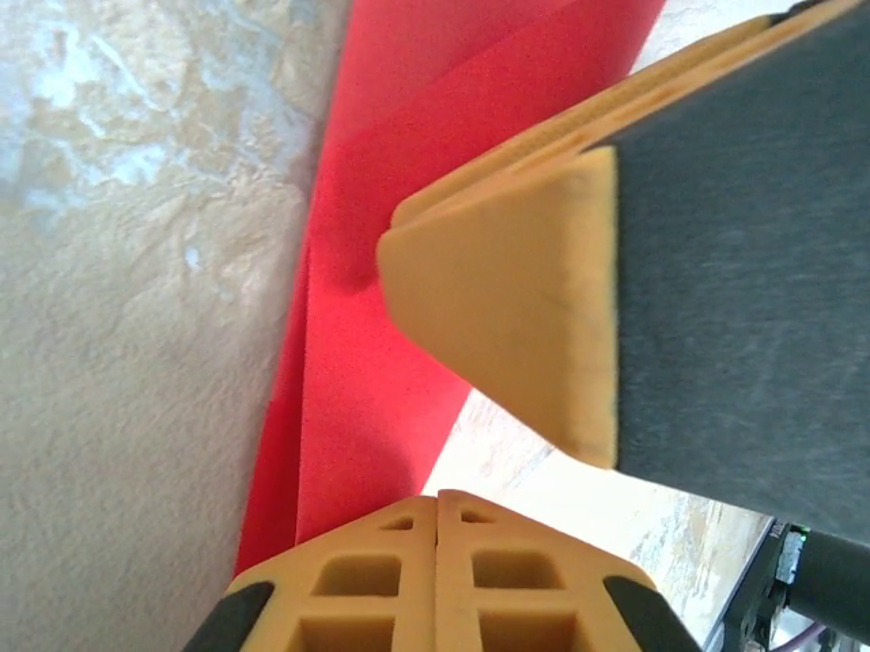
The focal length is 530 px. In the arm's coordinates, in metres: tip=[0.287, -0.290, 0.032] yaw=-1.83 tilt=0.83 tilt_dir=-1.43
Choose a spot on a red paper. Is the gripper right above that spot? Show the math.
Red paper: at (442, 80)
Going straight down, the gripper lands at: (398, 497)
Offset right in the picture ≈ 0.010 m
Offset up in the picture ≈ 0.076 m
Picture right, in the arm's axes = (cos(yaw), sin(yaw)) = (cos(-1.83), sin(-1.83)) = (-0.256, -0.967)
Picture up, in the arm's axes = (-sin(yaw), cos(yaw)) = (0.967, -0.256)
Move = offset right × picture right + offset up × picture up = 0.010 × (-0.256, -0.967) + 0.076 × (0.967, -0.256) = (0.071, -0.029) m
Goal = tip + move = (0.287, -0.290) + (0.071, -0.029) = (0.358, -0.319) m
Length of the move = √(0.071² + (-0.029)²) = 0.077 m
Lined up (within 0.02 m)? 0.077 ≥ 0.02, so no
